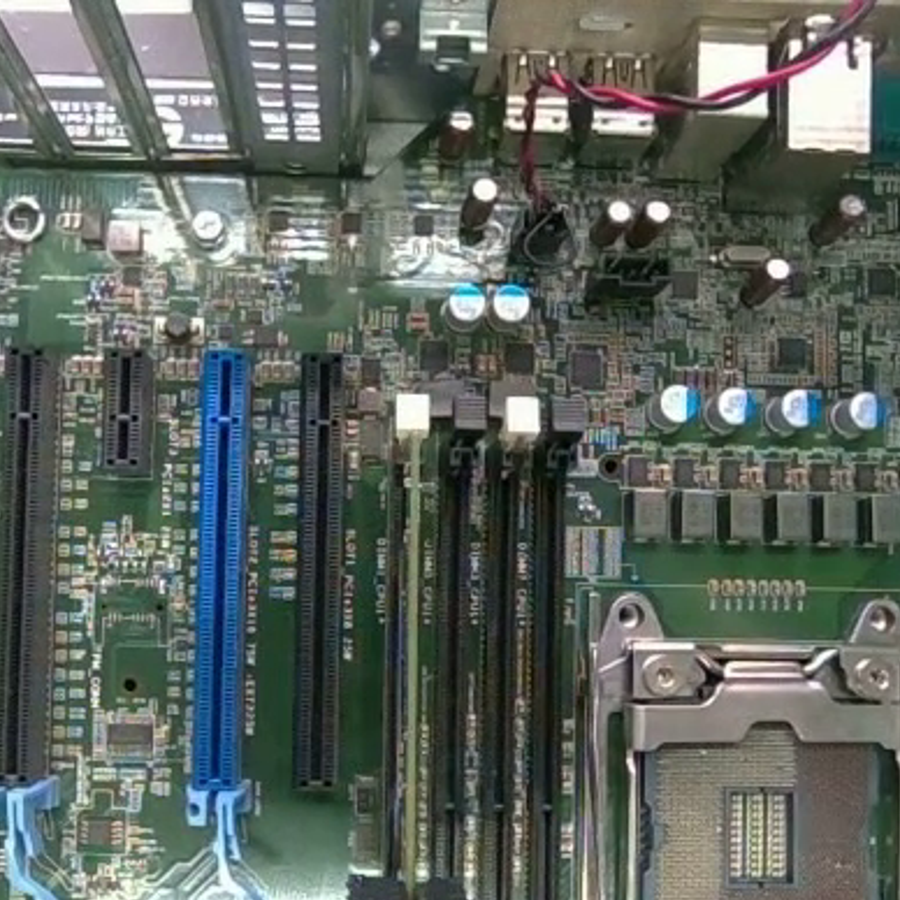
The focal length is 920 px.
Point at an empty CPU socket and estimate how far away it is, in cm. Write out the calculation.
Position in the image: (759, 810)
Opposite edges: (657, 844), (868, 844)
Size in the image = 868 - 657 = 211 px
Real size ≈ 4.6 cm
Distance from the camera = focal length × real size / size in the image = 920 × 4.6 / 211 = 20.1 cm
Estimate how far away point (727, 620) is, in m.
0.199
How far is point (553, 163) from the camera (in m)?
0.201
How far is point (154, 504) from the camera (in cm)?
19.6
